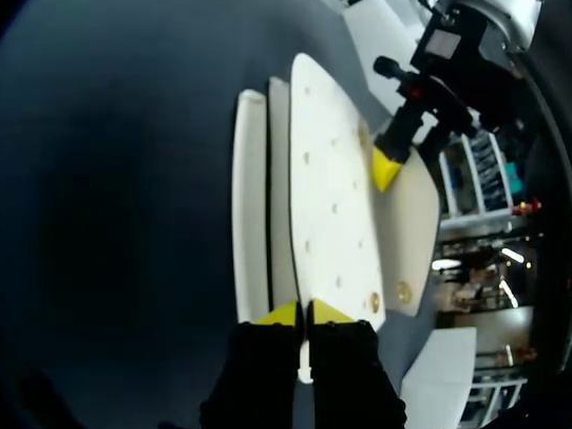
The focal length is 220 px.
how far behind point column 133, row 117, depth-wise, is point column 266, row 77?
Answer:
About 3 inches.
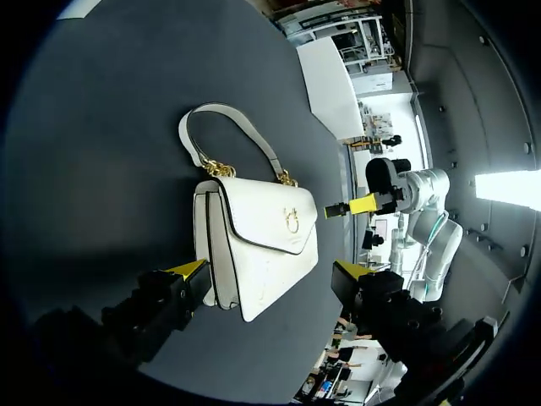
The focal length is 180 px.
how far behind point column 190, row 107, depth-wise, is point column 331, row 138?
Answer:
About 22 inches.
